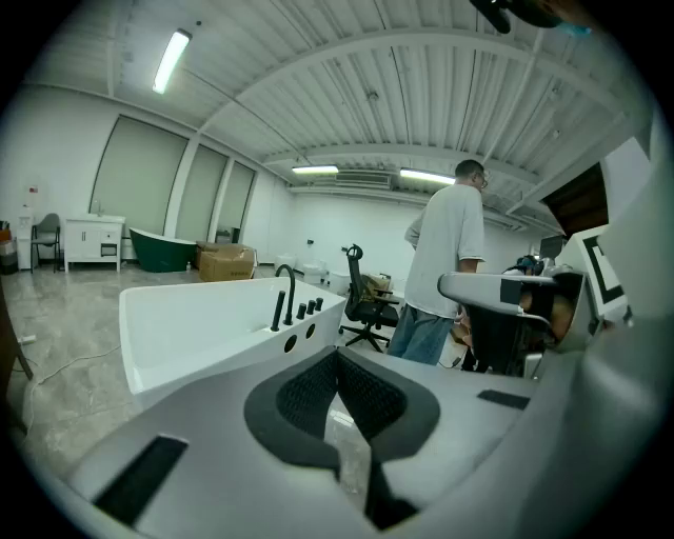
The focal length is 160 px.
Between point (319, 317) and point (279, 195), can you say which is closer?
point (319, 317)

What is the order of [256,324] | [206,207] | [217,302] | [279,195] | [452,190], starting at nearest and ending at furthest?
[452,190] → [217,302] → [256,324] → [206,207] → [279,195]

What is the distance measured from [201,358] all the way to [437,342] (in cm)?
108.2

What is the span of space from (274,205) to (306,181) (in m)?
1.25

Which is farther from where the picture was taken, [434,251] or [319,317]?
[319,317]

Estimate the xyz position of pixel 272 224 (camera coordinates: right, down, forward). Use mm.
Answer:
(-1962, -1359, 4572)

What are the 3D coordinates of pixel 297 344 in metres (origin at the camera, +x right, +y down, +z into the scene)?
(-0.229, 0.447, 0.871)

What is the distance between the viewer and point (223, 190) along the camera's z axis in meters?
3.01

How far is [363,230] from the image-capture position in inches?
158.99

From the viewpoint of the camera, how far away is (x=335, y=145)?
8.519ft

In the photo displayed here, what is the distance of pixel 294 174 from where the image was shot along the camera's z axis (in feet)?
13.77

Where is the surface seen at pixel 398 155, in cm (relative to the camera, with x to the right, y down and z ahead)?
(101.8, -187.2, 218.7)

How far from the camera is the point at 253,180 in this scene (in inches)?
144.85

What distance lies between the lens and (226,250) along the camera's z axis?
254.6cm

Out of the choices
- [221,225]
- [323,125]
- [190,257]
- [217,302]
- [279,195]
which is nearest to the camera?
[217,302]

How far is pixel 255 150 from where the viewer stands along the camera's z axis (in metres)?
3.10

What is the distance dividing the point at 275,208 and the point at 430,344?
496.4 cm

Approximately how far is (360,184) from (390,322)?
3.20m

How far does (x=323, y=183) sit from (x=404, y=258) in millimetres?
3030

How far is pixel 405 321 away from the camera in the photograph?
1054 millimetres

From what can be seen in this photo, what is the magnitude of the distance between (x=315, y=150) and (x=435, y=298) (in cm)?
341.7

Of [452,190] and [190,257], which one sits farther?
[190,257]

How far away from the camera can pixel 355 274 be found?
1.67 metres
